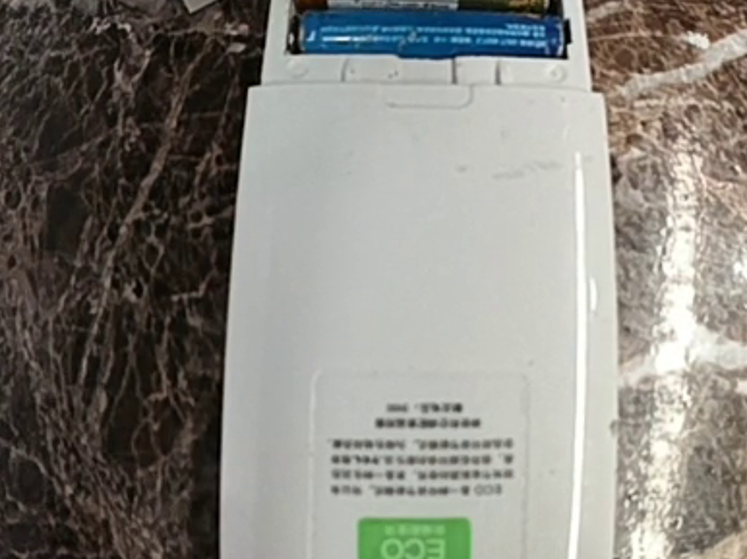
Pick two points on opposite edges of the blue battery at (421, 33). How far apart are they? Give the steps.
True size ≈ 4.2 cm
Edges: (300, 33), (564, 33)
Size in the image = 564 − 300 = 264 px
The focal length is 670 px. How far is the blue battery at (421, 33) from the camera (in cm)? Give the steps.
Depth = focal length × true size ÷ size in the image = 670 × 4.2 ÷ 264 = 10.7 cm
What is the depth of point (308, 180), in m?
0.093
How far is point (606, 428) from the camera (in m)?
0.085
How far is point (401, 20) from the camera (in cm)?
10.1
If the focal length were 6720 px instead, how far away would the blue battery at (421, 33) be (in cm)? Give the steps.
Depth = focal length × true size ÷ size in the image = 6720 × 4.2 ÷ 264 = 106.9 cm
